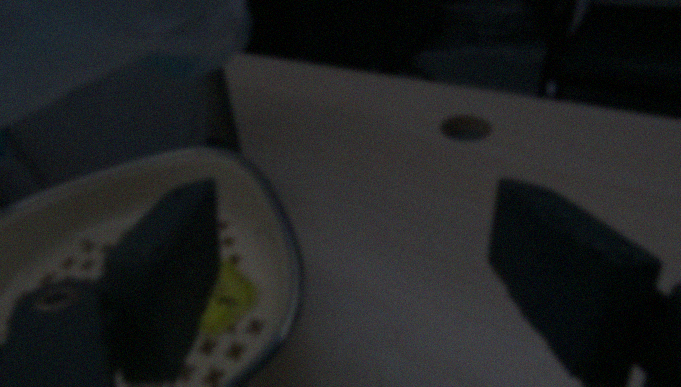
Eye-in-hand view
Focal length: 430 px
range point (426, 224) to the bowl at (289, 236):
0.199 metres
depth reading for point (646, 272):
0.066 metres
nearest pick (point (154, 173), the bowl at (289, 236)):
the bowl at (289, 236)
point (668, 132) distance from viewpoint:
0.394 metres
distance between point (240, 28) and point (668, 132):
0.382 metres
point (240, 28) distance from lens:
0.279 metres
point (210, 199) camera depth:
0.094 metres
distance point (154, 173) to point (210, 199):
0.137 metres
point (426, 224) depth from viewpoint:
0.337 metres
